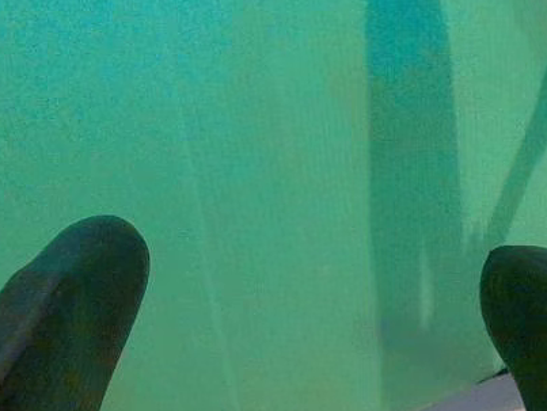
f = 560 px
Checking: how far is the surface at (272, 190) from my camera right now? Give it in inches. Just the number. 9.0
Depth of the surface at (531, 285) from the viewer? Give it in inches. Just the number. 3.3
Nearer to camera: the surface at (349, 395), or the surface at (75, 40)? surface at (75, 40)
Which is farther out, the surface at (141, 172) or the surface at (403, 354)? surface at (403, 354)
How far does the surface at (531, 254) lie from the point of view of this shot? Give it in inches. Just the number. 3.5
